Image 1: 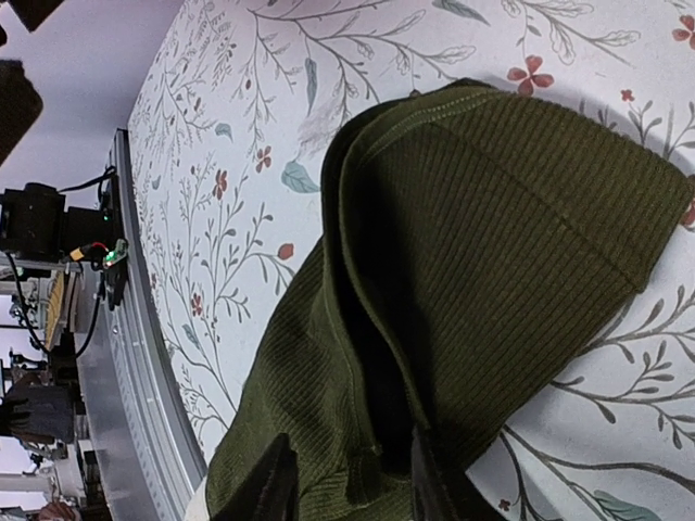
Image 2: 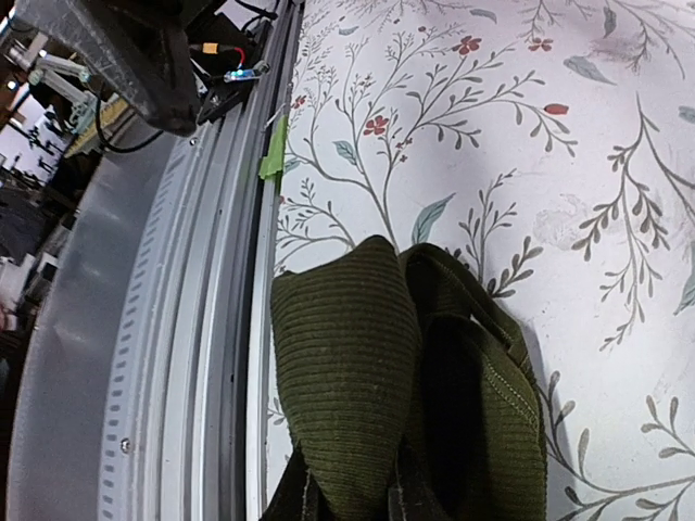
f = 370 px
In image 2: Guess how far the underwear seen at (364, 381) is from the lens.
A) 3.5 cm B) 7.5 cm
B) 7.5 cm

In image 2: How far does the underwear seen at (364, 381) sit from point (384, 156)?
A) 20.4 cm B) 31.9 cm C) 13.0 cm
C) 13.0 cm

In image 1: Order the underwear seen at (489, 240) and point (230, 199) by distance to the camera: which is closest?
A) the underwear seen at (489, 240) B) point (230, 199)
A) the underwear seen at (489, 240)

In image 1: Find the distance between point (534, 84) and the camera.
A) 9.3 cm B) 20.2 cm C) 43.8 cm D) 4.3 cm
A) 9.3 cm

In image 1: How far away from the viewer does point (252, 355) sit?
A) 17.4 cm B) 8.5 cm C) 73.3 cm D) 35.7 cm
A) 17.4 cm

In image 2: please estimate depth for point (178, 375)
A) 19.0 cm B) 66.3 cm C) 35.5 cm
A) 19.0 cm

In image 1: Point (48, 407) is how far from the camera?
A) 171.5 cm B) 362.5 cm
A) 171.5 cm

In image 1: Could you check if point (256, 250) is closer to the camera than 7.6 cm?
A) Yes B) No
B) No

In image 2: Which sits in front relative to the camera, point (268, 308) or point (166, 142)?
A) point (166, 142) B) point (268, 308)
B) point (268, 308)

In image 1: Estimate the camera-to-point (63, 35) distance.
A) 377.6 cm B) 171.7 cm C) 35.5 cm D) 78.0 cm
C) 35.5 cm

